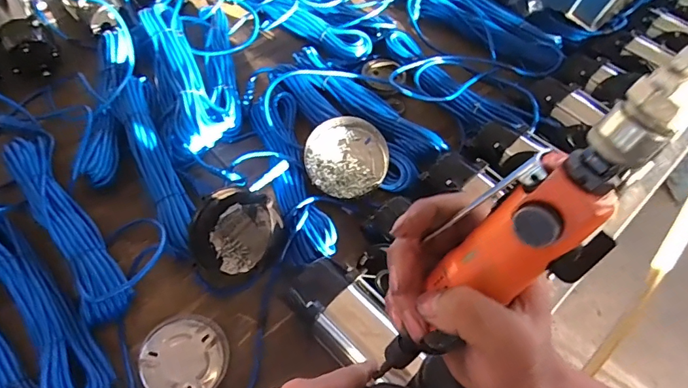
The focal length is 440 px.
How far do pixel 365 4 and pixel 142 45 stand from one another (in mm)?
513

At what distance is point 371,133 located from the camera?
0.75 m

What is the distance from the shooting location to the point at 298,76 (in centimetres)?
83.2

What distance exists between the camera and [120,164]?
2.545 ft

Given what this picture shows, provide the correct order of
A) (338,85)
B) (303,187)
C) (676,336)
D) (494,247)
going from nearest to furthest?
(494,247) → (303,187) → (338,85) → (676,336)

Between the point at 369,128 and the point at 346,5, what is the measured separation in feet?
1.39

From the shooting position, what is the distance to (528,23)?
98.2 centimetres

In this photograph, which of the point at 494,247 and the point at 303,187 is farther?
the point at 303,187

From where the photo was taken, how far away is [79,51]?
2.995 feet

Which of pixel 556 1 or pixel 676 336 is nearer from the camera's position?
pixel 556 1

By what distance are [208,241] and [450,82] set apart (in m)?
0.55

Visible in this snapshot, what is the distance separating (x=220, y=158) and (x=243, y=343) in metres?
0.34

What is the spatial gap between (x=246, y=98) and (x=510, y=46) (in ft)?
1.87

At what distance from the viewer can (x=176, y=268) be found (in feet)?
2.14

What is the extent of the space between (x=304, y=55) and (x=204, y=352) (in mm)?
580

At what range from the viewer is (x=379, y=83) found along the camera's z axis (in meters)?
0.89

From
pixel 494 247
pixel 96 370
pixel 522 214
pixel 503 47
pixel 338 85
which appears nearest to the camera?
pixel 522 214

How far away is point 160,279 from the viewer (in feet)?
2.11

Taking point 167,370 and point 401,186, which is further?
point 401,186

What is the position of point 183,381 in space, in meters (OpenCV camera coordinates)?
(-0.206, 0.241, 0.565)

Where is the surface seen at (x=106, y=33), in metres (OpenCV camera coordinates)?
(-0.473, -0.320, 0.877)

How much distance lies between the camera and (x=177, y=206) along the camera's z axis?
684 mm

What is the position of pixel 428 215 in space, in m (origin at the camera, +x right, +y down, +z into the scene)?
(0.045, 0.011, 0.231)
